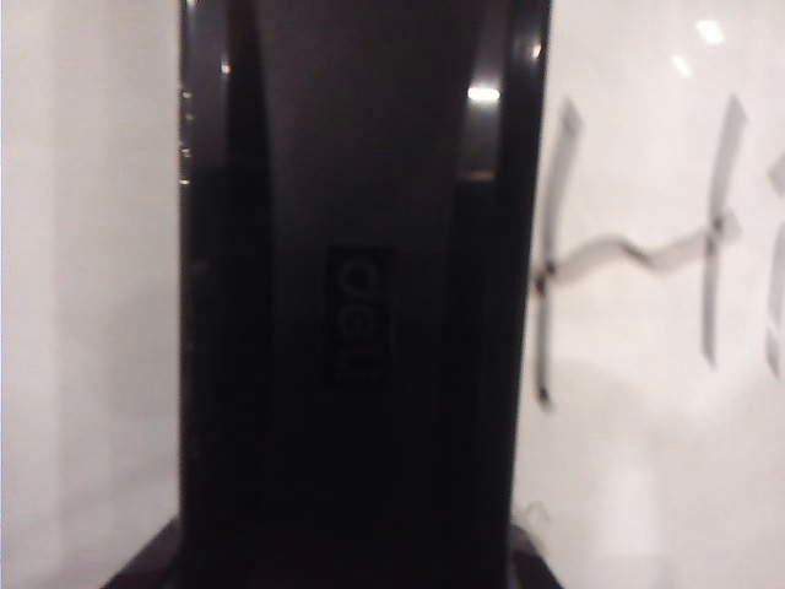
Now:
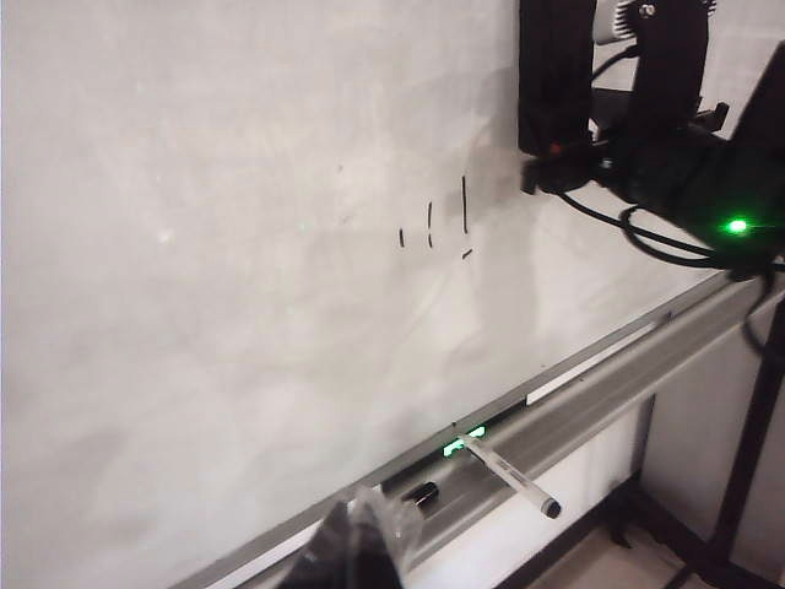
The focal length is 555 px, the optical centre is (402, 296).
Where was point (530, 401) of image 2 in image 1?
out of view
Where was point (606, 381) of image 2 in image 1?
out of view
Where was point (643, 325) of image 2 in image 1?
out of view
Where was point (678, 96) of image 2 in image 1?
moved
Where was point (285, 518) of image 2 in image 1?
out of view
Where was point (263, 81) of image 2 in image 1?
out of view
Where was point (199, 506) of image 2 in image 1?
out of view
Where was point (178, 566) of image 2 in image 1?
out of view
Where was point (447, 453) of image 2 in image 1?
out of view
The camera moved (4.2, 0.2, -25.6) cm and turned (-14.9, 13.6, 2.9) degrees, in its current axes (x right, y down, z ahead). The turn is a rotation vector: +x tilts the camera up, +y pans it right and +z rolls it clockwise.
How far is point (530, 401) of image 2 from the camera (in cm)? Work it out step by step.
In image 1: out of view, so can't triangulate
Depth ≈ 61.3 cm
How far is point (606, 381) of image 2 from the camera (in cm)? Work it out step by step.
In image 1: out of view, so can't triangulate
Depth ≈ 65.3 cm
